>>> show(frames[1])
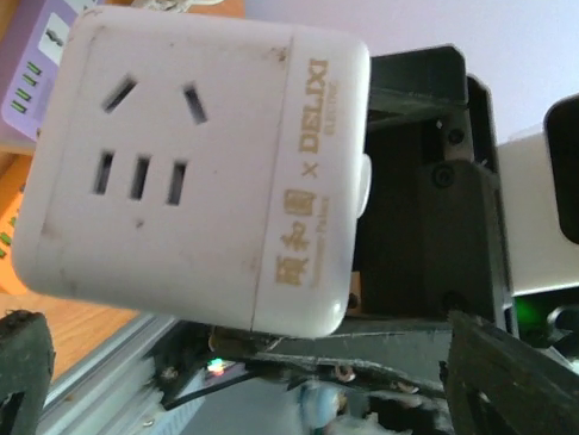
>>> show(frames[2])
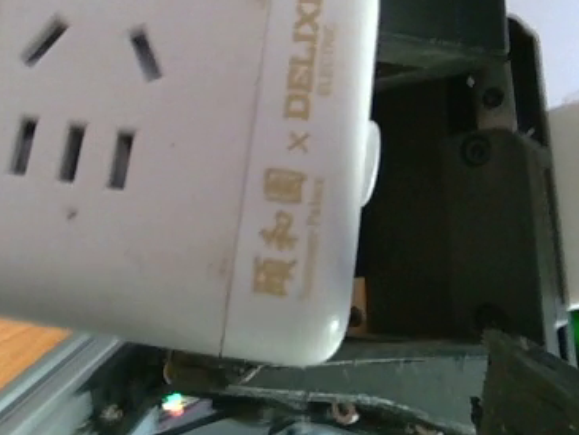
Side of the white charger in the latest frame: left.
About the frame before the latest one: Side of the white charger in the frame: left.
